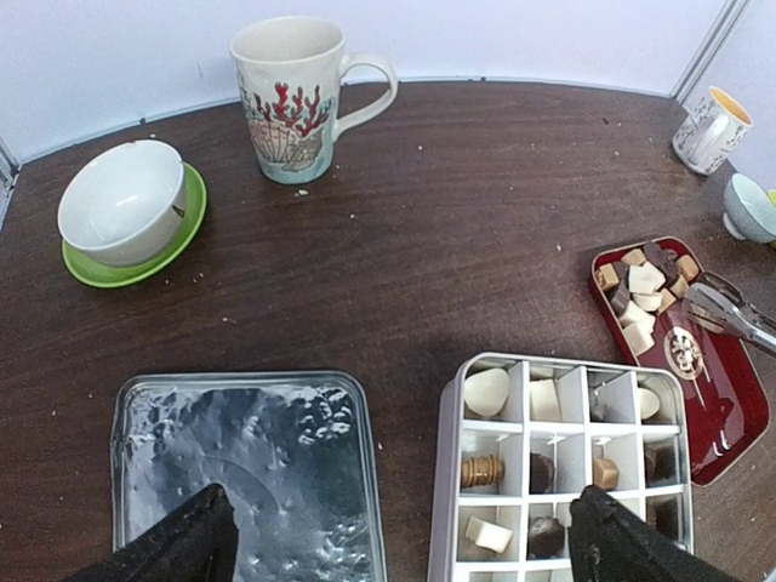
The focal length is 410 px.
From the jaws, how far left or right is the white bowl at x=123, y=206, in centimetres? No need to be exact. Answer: Left by 25 cm.
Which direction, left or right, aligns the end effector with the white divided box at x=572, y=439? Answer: Right.
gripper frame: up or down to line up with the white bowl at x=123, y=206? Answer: Up.
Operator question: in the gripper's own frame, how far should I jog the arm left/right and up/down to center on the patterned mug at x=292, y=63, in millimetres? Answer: Left by 79 mm; up by 139 mm.
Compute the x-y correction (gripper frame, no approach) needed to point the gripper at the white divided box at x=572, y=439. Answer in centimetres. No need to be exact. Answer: Right by 12 cm; down by 10 cm.
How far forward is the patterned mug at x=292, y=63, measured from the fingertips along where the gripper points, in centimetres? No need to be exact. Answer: 23 cm.
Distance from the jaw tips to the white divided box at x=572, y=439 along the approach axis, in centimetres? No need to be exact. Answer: 13 cm.
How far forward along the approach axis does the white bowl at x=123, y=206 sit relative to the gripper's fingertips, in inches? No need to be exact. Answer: 10 in.
